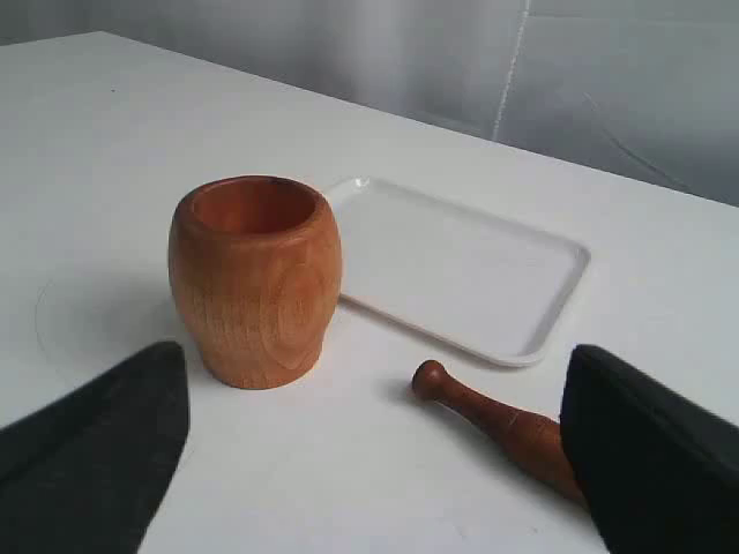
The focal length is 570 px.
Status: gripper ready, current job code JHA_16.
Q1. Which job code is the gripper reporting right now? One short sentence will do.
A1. The current job code is JHA_16.

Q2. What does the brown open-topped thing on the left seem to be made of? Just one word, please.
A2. Wood

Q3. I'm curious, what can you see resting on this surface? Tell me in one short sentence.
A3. There is a brown mortar, a matching pestle and a white tray.

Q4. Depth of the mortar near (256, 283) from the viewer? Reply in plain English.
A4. The camera is separated from the mortar near (256, 283) by 29.7 centimeters.

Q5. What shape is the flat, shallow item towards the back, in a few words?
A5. A rectangle with rounded corners

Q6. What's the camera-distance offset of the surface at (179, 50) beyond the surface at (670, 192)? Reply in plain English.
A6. Along the viewing axis, the surface at (179, 50) lies beyond the surface at (670, 192) by 38.8 centimeters.

